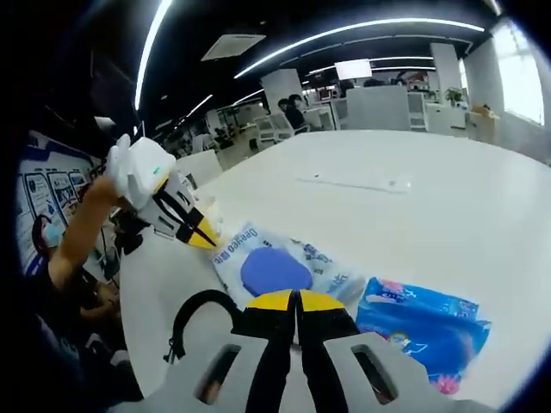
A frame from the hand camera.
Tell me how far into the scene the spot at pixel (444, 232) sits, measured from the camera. From the lens, the spot at pixel (444, 232) is about 0.187 metres away.
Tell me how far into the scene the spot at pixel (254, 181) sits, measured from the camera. From the lens, the spot at pixel (254, 181) is about 0.522 metres away.
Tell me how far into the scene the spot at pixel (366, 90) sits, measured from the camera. From the lens, the spot at pixel (366, 90) is about 1.002 metres away.
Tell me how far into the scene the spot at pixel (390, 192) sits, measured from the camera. From the lens, the spot at pixel (390, 192) is about 0.302 metres away.
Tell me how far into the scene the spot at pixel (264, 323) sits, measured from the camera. From the lens, the spot at pixel (264, 323) is about 0.069 metres away.
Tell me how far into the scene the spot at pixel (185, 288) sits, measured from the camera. From the lens, the spot at pixel (185, 288) is about 0.230 metres away.
